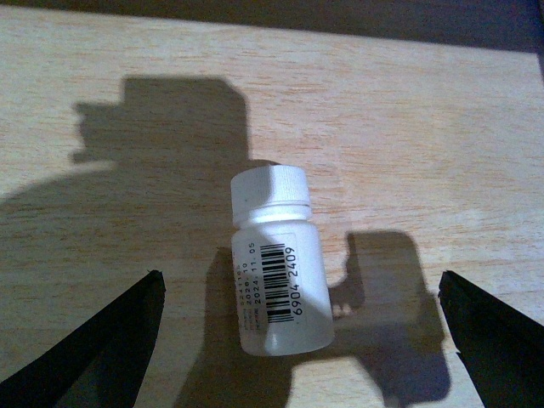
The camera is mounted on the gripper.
(1) Can you tell how far the medicine bottle at column 279, row 263 is from the camera in millimetres?
Solution: It's roughly 97 mm from the lens.
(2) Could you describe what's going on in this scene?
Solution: A small white bottle with a barcode label and a white cap is on a light wooden surface. Two dark gripper fingers reach in from the lower corners on either side of it. Strong shadows fall across the wood to the left and right.
(3) State how much farther from the camera the point at column 114, row 90 is than the point at column 116, row 341. (Unit: millimetres)
Solution: That's about 59 mm.
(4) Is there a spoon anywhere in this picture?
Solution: No, there's no spoon in view.
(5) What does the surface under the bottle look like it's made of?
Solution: It looks like pale wood with a visible grain.
